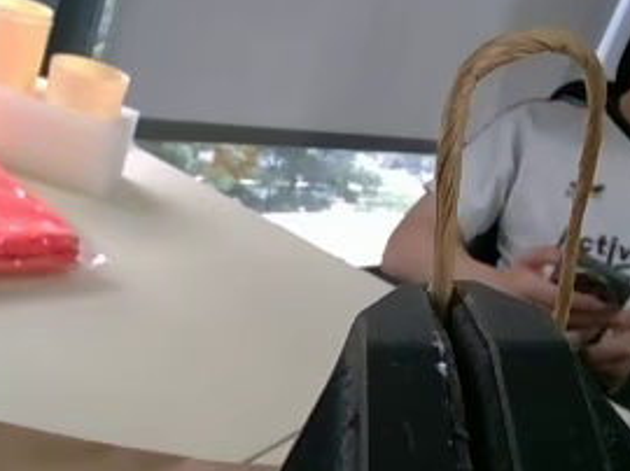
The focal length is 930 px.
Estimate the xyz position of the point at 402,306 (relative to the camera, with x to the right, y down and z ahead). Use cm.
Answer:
(0.8, 0.7, 8.7)

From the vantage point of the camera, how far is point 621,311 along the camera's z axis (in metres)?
0.881

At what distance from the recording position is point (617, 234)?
976mm

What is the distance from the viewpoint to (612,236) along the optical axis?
976mm

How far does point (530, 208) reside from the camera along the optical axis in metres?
1.012

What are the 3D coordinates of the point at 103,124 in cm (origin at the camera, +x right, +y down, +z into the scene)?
(-16.1, -8.5, 71.7)

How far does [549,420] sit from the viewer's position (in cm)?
6.7

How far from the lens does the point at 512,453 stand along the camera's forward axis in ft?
0.210

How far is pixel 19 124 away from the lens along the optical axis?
0.684 meters

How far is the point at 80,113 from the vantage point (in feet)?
2.318
